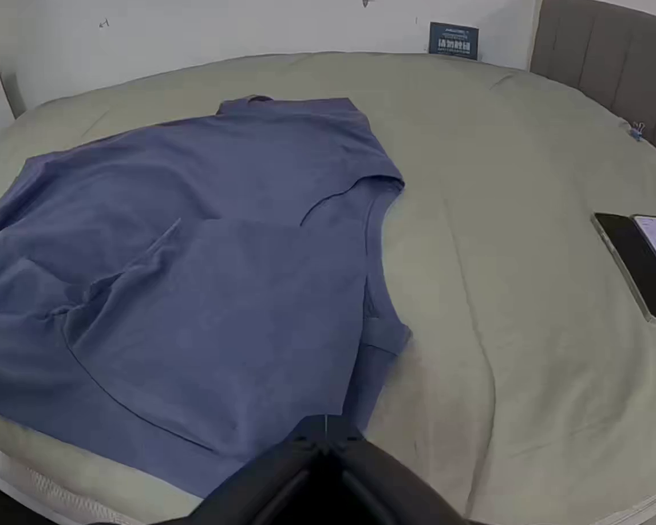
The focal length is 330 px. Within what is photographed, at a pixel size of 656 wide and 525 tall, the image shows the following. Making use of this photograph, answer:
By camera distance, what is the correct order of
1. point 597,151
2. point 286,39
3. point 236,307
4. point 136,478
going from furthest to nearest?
point 286,39 → point 597,151 → point 236,307 → point 136,478

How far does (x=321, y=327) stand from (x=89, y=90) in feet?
4.958

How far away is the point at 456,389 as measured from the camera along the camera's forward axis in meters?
0.175

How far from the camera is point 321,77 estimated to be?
62.0cm

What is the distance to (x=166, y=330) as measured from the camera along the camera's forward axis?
197 mm

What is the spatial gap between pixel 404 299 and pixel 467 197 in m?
0.149

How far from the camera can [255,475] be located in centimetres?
6.9

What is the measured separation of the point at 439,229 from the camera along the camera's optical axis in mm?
269

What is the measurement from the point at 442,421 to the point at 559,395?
85mm

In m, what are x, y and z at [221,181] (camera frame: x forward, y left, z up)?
(0.303, 0.105, 0.080)

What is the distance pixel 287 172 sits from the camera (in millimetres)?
315

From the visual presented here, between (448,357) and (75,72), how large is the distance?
1625 mm

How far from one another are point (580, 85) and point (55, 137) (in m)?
1.289

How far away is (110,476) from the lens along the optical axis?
5.56 inches

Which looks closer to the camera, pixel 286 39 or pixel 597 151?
pixel 597 151

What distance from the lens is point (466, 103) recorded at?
496mm

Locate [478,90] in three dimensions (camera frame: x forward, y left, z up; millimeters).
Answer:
(569, -309, 359)

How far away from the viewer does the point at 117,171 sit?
32.7cm

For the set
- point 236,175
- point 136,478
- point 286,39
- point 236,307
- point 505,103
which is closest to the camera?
point 136,478

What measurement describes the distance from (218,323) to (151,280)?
6.7 cm

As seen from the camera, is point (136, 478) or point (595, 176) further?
point (595, 176)

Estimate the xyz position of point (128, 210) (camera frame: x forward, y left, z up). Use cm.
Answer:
(27.6, 19.3, 5.2)

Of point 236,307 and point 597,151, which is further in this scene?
point 597,151
